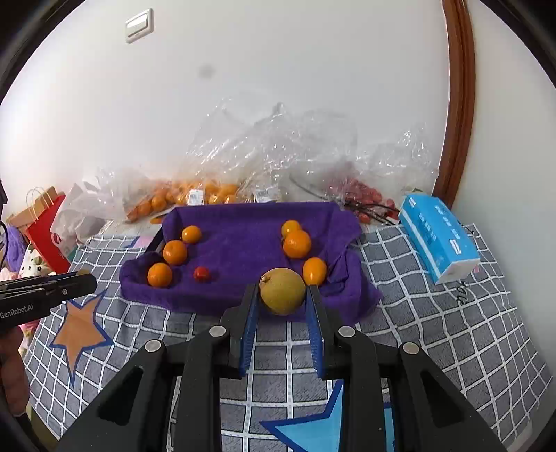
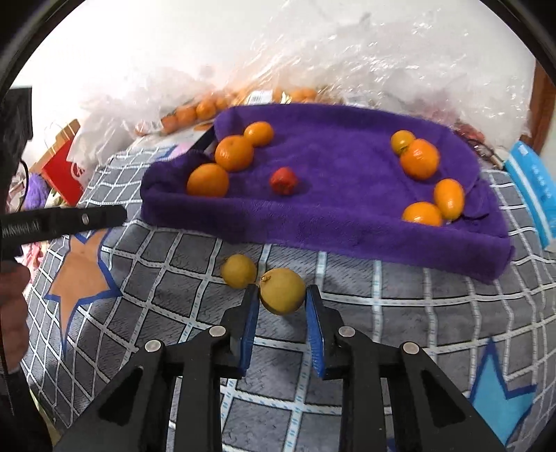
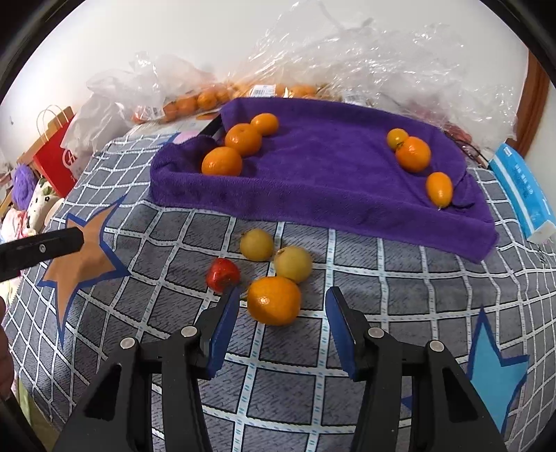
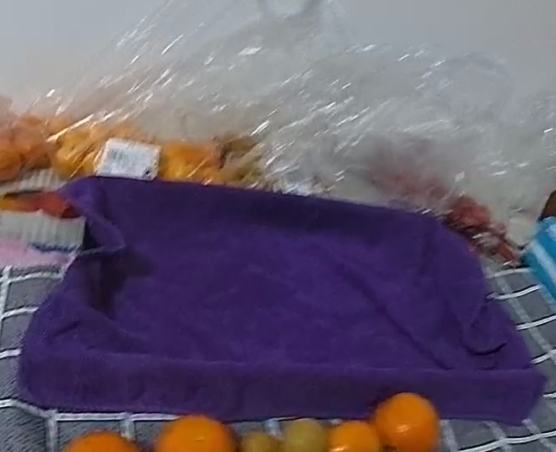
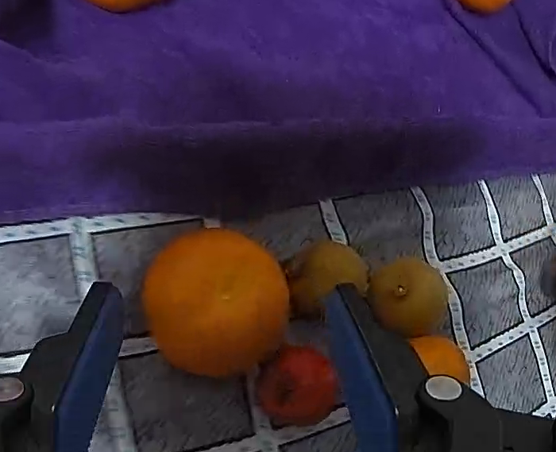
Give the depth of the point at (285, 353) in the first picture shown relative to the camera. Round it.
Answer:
~0.21 meters
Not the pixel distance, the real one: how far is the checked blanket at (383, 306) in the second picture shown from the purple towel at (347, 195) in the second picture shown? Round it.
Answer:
~0.10 meters
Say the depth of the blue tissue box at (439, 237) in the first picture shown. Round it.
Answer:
~0.25 meters
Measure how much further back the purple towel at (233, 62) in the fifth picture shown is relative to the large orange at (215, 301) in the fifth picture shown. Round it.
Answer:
~0.05 meters
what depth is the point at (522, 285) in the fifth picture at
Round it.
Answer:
~0.20 meters
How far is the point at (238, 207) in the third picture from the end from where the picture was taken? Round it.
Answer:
~0.17 meters
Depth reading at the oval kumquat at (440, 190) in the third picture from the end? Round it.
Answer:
~0.17 meters
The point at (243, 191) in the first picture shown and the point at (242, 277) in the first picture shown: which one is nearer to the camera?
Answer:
The point at (242, 277) in the first picture shown
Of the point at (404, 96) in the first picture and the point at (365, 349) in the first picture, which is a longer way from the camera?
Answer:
The point at (404, 96) in the first picture
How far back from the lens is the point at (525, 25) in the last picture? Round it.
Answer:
~0.26 meters
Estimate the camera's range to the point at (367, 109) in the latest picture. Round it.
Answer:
~0.19 meters
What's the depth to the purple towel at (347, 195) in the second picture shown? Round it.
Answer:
~0.18 meters
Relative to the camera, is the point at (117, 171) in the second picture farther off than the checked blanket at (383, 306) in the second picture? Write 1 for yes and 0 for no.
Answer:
1
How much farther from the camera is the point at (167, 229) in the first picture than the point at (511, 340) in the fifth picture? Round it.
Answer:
0.17 meters
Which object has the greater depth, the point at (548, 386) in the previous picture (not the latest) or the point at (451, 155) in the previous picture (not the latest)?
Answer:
The point at (451, 155) in the previous picture (not the latest)
